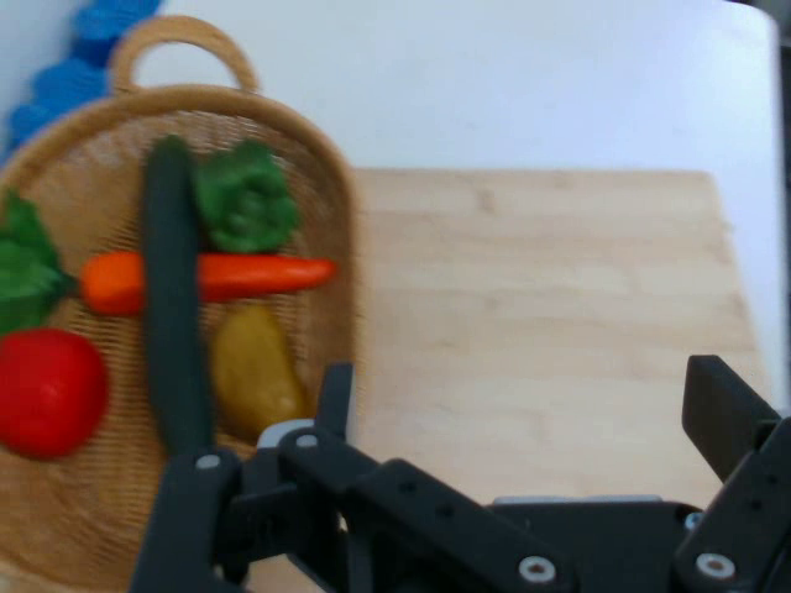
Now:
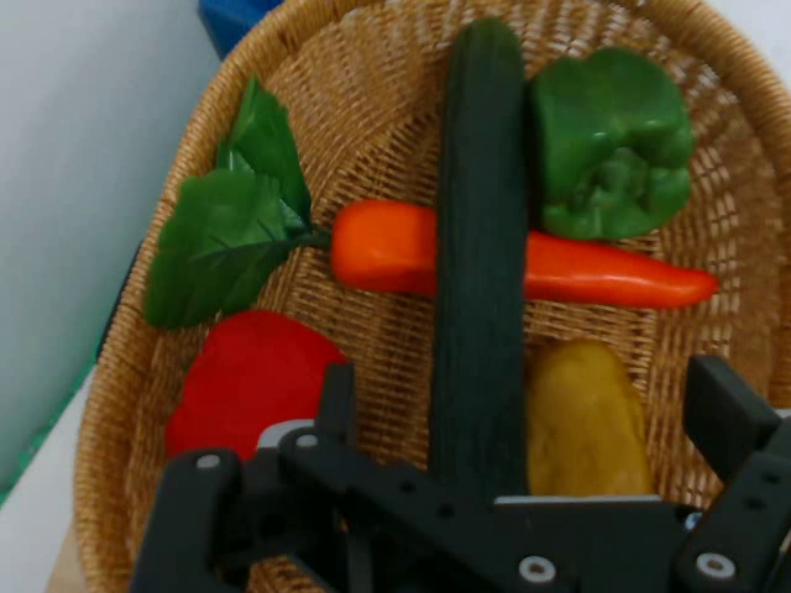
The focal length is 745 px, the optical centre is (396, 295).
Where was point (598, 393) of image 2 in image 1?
[250, 325]
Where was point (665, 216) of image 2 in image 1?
[287, 227]
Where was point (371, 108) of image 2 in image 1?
[105, 204]
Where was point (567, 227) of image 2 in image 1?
[233, 245]
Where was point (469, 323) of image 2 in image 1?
[162, 298]
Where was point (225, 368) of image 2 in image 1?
[8, 358]
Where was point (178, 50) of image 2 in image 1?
out of view
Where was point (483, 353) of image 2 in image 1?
[172, 313]
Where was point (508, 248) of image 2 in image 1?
[185, 256]
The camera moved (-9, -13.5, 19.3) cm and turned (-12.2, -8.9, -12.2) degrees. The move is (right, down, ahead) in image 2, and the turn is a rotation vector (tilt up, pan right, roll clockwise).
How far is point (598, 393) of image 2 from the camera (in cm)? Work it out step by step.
In image 1: (250, 325)
Lens distortion: small
Corrected for the turn = (250, 325) rotated by (12.2, 8.9, 12.2) degrees = (380, 147)
Disparity in y = 147 − 393 = -246 px
Pixels from centre = 147 − 295 = -148 px
Depth = (focal length × move down − pixels from centre × move ahead) / disparity = (745 × (-13.5) − (-148) × 19.3) / (-246) = (-10057.5 − (-2856.4)) / (-246) = -7201.1 / (-246) = 29.3 cm
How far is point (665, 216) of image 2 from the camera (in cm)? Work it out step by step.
In image 1: (287, 227)
Lens distortion: small
Corrected for the turn = (287, 227) rotated by (12.2, 8.9, 12.2) degrees = (436, 53)
Disparity in x = 436 − 665 = -229 px
Pixels from centre = 436 − 396 = 40 px
Depth = (focal length × move right − pixels from centre × move ahead) / disparity = (745 × (-9) − 40 × 19.3) / (-229) = (-6705 − 772) / (-229) = -7477 / (-229) = 32.7 cm
